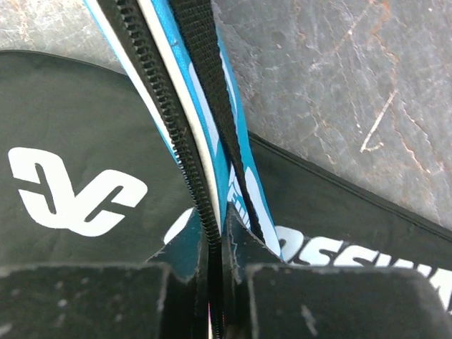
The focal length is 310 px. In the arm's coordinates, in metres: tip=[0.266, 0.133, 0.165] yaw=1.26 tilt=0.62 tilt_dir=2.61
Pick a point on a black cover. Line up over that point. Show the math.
Black cover: at (8, 99)
Going straight down, the gripper lands at: (195, 149)
Gap right in the image ≈ -0.147 m
Gap up in the image ≈ 0.045 m
Image right, in the arm's axes = (cos(yaw), sin(yaw)) = (cos(1.26), sin(1.26)) = (0.306, 0.952)
Image up, in the arm's axes = (-sin(yaw), cos(yaw)) = (-0.952, 0.306)
Move = gap right × image right + gap up × image up = -0.147 × (0.306, 0.952) + 0.045 × (-0.952, 0.306) = (-0.088, -0.126) m
Goal = tip + move = (0.266, 0.133) + (-0.088, -0.126) = (0.178, 0.007) m
Distance to move = √((-0.088)² + (-0.126)²) = 0.154 m
Already lined up (within 0.02 m)? 0.154 ≥ 0.02, so no
